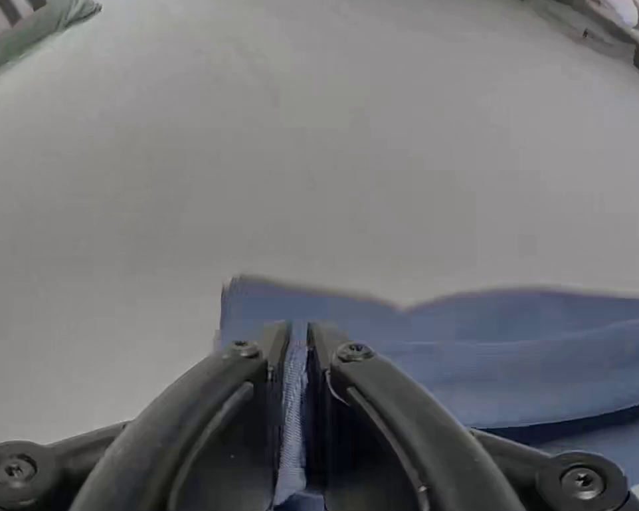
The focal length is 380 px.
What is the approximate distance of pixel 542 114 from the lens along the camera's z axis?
44.0 cm

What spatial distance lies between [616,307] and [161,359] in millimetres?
337

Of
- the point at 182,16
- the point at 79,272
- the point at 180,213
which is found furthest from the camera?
the point at 182,16

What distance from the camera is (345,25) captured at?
507mm

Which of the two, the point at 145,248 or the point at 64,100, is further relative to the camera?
the point at 64,100

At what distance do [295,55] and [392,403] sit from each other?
0.444 meters

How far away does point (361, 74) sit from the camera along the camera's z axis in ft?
1.361

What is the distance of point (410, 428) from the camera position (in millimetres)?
69

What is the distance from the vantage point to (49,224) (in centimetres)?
23.1

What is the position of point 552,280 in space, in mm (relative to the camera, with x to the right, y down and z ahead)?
(188, 29, 273)

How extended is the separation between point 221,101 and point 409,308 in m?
0.262

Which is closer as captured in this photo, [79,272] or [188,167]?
[79,272]

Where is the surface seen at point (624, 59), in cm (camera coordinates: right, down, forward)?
(97.2, -54.1, 81.4)

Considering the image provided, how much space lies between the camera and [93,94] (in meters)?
0.320

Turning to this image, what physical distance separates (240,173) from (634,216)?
434 mm

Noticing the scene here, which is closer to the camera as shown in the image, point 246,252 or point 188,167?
point 246,252

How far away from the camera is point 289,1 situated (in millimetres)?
550

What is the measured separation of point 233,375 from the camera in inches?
3.34

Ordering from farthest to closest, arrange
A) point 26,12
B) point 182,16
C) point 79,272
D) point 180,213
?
point 182,16
point 26,12
point 180,213
point 79,272

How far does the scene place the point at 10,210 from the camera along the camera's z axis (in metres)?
0.228

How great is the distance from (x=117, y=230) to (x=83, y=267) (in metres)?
0.037

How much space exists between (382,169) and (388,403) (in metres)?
0.267

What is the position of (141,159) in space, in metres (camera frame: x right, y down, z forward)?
(-0.147, -0.074, 0.280)
